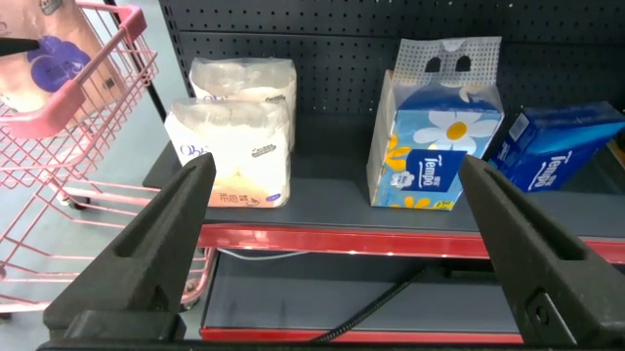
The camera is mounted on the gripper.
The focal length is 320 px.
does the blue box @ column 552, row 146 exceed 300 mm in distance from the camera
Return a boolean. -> true
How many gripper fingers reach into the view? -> There are two gripper fingers in view.
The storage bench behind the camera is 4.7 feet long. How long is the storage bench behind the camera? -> 4.7 feet
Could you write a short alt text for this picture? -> A robot gripper faces a dark store shelf holding a few packaged goods, with a pink shopping cart at the left.
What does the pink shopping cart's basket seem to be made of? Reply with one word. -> Metal
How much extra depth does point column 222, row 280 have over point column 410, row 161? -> 411 mm
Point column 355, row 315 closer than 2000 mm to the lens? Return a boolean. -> true
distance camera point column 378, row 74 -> 622 mm
